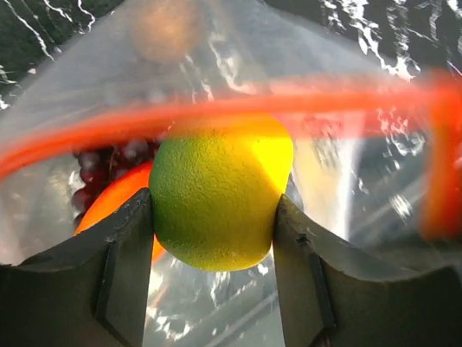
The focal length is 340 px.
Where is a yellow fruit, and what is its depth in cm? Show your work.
Pixel: (218, 179)
Opposite edges: (195, 266), (234, 119)
Size in the image = √((234 − 195)² + (266 − 119)²) = 152 px
True size ≈ 5.9 cm
Depth = focal length × true size / size in the image = 340 × 5.9 / 152 = 13.2 cm
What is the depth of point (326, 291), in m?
0.07
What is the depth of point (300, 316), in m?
0.09
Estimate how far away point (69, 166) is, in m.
0.29
